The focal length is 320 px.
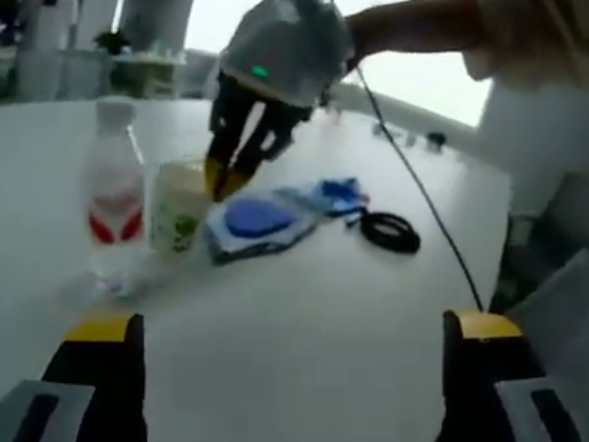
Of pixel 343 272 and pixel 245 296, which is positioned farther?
pixel 343 272

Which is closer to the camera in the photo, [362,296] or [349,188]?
[362,296]

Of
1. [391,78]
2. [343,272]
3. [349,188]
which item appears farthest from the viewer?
[391,78]

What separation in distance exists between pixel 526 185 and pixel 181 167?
2.45 m

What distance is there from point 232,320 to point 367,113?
103.89 inches

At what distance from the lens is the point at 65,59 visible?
938 millimetres

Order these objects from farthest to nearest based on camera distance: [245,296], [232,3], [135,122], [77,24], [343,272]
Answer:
[77,24], [232,3], [135,122], [343,272], [245,296]

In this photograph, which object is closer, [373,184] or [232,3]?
[373,184]

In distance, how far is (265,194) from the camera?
534 millimetres

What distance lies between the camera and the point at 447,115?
7.217 feet

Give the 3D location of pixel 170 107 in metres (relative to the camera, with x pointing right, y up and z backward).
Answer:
(-0.416, 0.372, -0.963)

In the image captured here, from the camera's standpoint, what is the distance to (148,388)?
198mm

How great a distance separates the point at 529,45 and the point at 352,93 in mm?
2660

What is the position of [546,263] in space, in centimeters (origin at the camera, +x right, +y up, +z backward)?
(132.7, -27.4, -129.8)

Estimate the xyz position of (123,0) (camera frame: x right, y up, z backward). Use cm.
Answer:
(-324.1, 404.9, -431.6)

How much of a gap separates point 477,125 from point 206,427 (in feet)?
8.25

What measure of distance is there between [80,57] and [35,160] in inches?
35.77

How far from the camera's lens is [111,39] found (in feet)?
8.54

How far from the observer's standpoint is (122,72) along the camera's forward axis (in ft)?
12.02

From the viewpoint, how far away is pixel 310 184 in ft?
2.11

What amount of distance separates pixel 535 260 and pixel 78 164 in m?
1.86

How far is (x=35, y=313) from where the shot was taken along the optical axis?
20.6cm

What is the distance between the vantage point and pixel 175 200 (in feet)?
0.91
